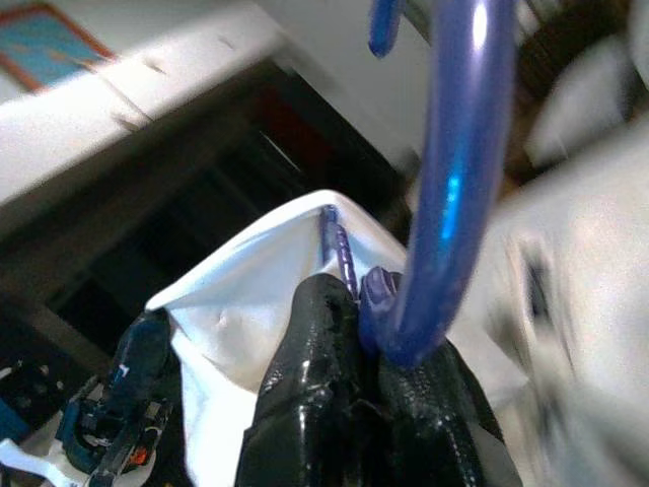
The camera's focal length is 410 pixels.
The actual distance between the surface at (141,398) and the surface at (320,207) is close to twenty-four centimetres.
In camera coordinates, the surface at (86,423) has a depth of twenty-eight centimetres.
Looking through the camera, the surface at (301,371) is about six centimetres away.
The surface at (377,426) appears at a camera distance of six centimetres.
